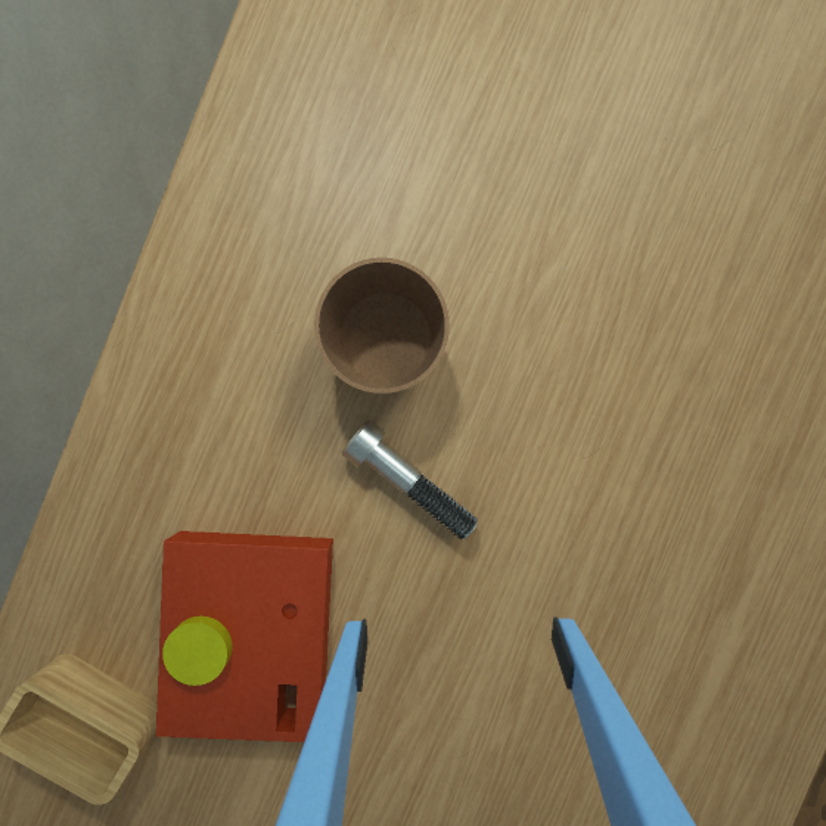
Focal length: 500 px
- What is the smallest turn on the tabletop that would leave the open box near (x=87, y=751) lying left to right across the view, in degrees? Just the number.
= 32
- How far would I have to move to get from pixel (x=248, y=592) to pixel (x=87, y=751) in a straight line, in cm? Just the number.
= 17
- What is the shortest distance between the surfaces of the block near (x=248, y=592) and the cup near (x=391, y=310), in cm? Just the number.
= 11
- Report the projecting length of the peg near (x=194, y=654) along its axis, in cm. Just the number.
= 1
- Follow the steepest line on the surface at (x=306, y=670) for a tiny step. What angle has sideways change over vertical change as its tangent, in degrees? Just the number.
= 90
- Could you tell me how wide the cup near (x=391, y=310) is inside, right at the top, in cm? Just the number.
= 7
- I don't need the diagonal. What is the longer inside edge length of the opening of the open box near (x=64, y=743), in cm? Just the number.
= 8
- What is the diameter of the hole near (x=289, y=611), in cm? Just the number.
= 1
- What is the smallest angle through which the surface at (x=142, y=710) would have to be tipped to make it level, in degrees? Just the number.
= 90
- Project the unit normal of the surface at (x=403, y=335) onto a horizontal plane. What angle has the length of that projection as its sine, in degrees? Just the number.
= 0
